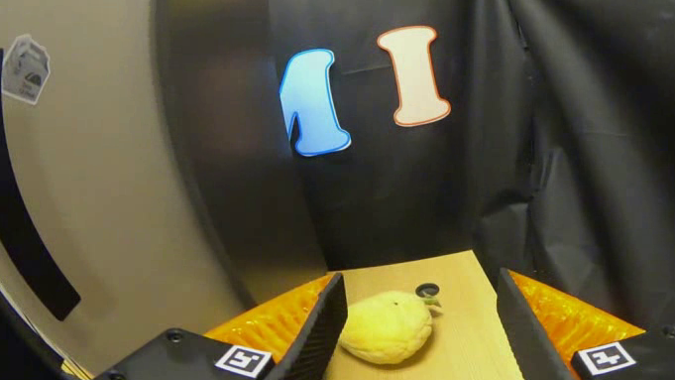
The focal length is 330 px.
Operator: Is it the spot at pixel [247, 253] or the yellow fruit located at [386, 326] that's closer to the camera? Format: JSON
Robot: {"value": "spot at pixel [247, 253]"}
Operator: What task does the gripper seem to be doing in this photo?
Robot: Reaching to grasp a fruit-like object
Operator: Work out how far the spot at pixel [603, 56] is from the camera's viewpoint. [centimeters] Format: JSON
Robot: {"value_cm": 38.1}
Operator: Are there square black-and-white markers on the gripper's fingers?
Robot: Yes, one on each
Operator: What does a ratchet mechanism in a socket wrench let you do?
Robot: It lets you turn a fastener in one direction while swinging the handle back without removing the tool.
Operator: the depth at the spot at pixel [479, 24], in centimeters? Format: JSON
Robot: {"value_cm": 71.8}
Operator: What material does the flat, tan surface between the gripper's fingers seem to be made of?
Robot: Wood
